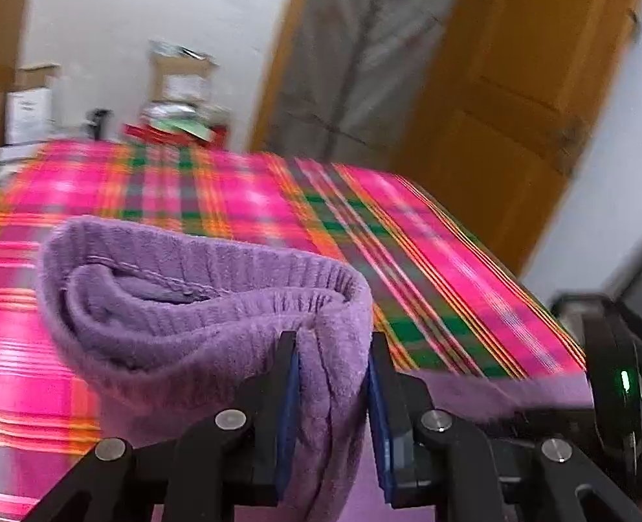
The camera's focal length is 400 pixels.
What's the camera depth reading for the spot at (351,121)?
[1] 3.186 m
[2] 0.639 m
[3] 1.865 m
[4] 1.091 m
[3]
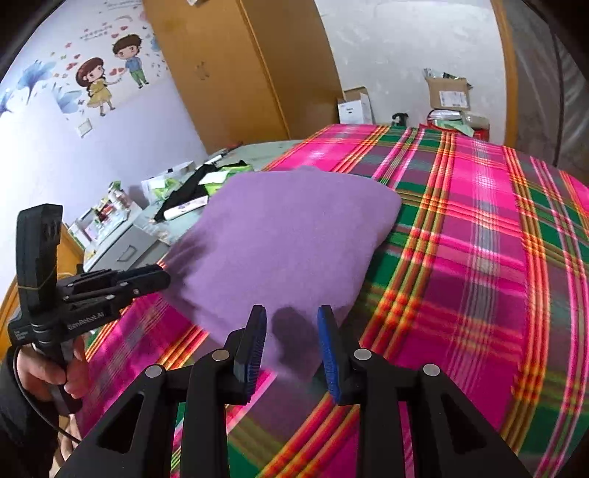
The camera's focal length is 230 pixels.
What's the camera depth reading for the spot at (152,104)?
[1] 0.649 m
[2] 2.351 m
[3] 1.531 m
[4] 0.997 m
[4]
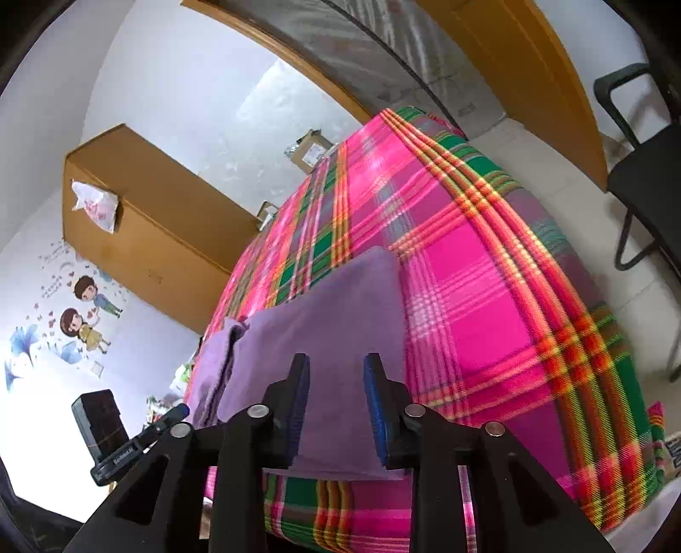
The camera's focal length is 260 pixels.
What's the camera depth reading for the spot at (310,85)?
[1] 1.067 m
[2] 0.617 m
[1]
